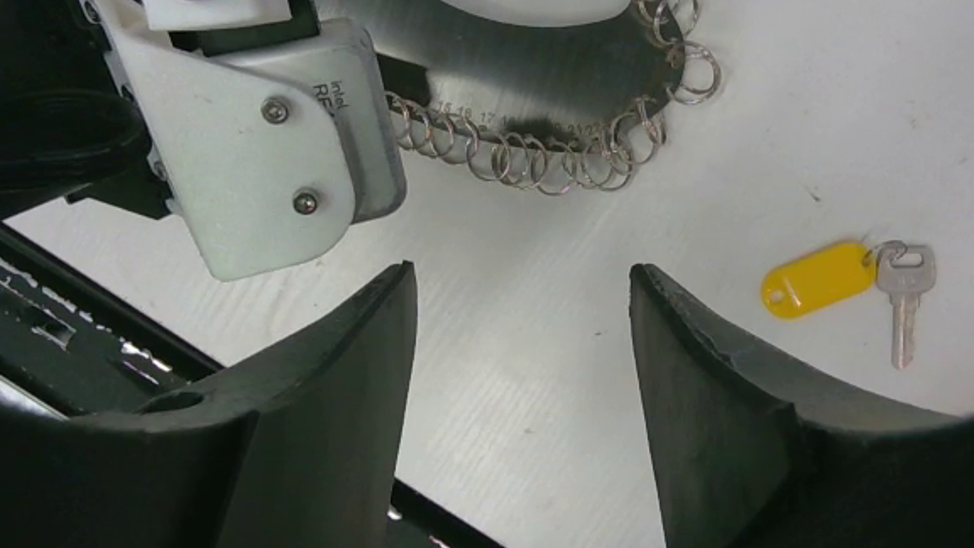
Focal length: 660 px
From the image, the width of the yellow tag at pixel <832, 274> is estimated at 22 mm.
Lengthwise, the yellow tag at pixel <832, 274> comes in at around 49 mm.
